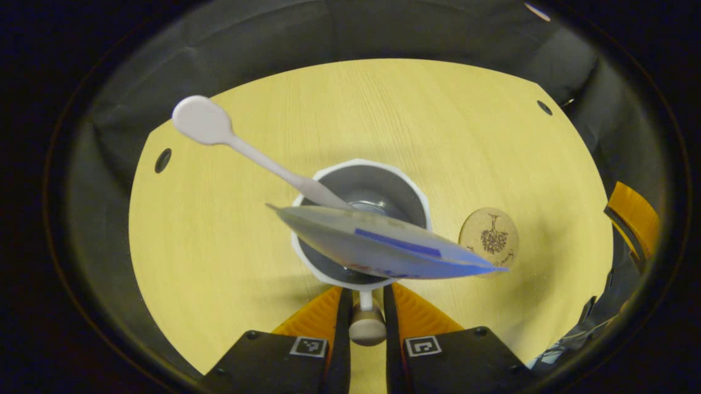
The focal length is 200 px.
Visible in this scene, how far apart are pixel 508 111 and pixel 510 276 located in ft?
0.93

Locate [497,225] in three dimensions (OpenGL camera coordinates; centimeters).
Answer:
(16.2, -3.5, -17.4)

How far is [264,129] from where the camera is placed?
0.725 feet

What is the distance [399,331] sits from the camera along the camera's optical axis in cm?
7.7

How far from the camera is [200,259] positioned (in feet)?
0.58

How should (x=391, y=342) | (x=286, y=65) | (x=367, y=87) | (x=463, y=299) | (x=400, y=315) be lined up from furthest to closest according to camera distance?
(x=286, y=65) > (x=367, y=87) > (x=463, y=299) > (x=400, y=315) > (x=391, y=342)

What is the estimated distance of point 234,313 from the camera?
0.16 metres

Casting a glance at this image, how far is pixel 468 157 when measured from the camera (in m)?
0.20

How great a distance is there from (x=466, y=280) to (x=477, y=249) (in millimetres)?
40

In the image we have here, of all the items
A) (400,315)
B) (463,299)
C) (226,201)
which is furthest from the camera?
(226,201)

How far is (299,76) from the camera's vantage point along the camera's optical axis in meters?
0.25

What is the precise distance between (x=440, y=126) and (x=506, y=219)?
0.15 meters

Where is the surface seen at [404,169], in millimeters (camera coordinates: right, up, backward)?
(55, 32, -196)

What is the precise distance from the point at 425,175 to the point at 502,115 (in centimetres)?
19.9

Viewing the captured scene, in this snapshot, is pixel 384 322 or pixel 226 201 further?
pixel 226 201

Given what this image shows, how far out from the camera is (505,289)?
152mm

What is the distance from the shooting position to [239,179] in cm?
20.1

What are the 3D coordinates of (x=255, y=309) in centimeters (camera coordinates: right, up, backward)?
(-10.3, -13.4, -16.2)

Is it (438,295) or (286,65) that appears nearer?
(438,295)

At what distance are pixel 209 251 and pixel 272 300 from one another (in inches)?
3.77

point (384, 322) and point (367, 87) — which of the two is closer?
point (384, 322)

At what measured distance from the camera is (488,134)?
0.20 meters

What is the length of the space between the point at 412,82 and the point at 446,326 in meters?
0.32
